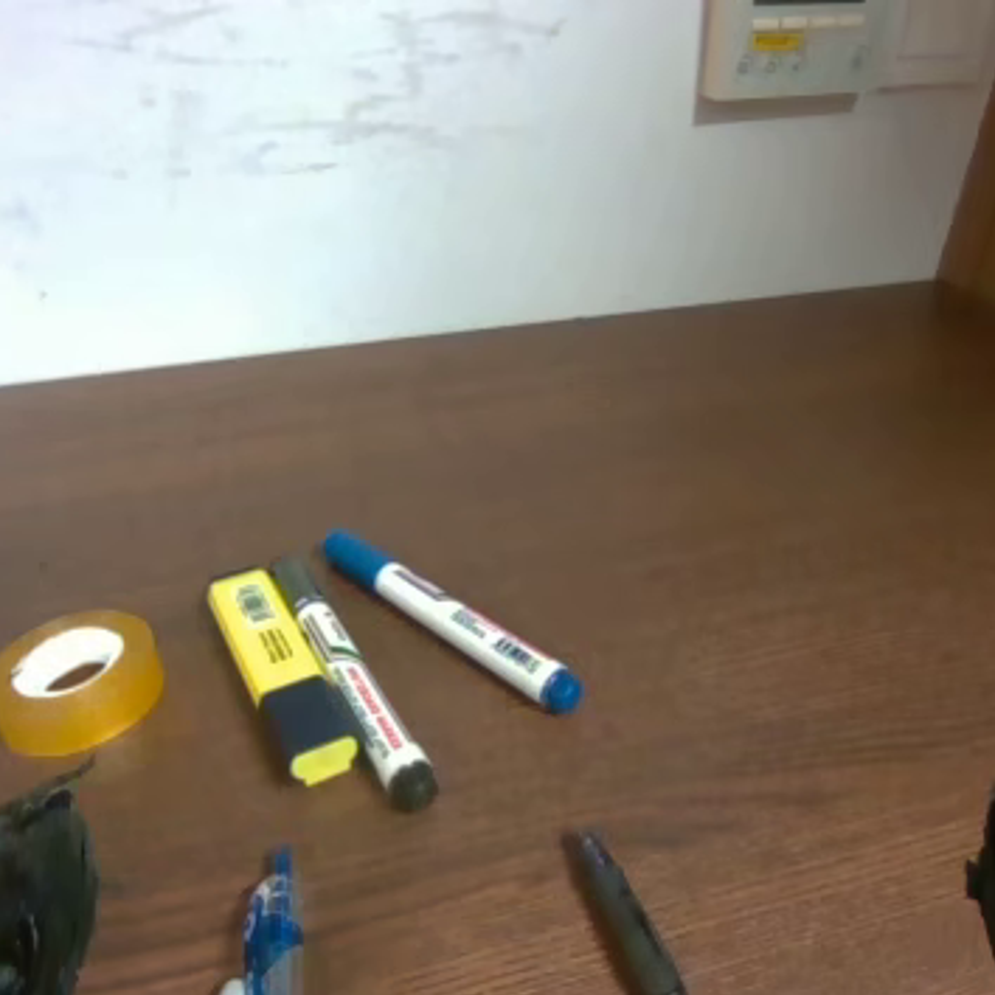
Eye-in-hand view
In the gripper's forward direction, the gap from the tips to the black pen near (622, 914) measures 11.2 cm.
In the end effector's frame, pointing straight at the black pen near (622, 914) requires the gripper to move down.
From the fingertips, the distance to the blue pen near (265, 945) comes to 18.4 cm.
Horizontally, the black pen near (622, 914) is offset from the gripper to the right.
